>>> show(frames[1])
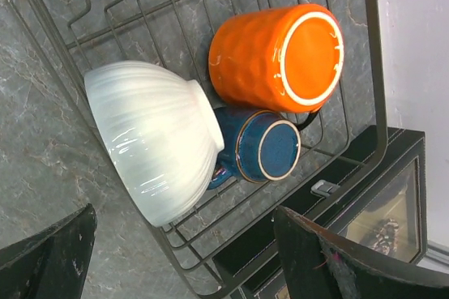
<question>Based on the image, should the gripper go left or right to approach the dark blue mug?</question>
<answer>Right</answer>
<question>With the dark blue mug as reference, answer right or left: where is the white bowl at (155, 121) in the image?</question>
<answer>Left</answer>
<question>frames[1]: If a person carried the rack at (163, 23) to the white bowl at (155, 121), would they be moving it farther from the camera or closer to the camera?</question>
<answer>Closer</answer>
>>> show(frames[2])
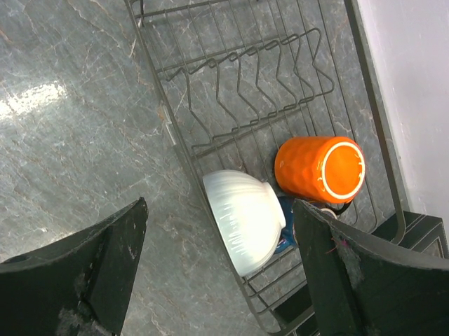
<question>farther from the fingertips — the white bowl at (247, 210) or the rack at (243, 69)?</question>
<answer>The rack</answer>
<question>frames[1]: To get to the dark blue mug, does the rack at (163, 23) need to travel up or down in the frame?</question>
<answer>Down</answer>
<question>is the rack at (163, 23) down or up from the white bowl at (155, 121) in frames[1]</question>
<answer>Up</answer>
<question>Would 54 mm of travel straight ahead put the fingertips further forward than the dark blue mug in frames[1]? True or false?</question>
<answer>False</answer>
